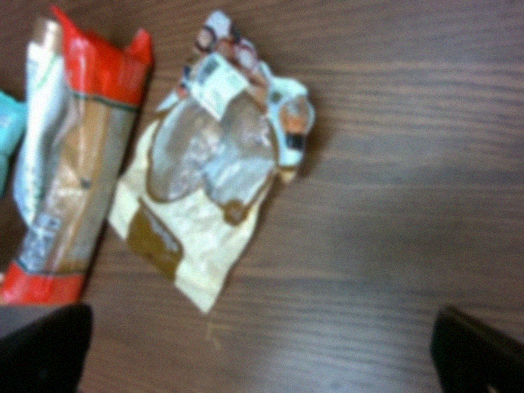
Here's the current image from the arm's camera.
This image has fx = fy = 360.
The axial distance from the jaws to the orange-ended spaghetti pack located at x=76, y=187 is 227 mm.
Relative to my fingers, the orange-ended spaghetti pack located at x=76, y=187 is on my left.
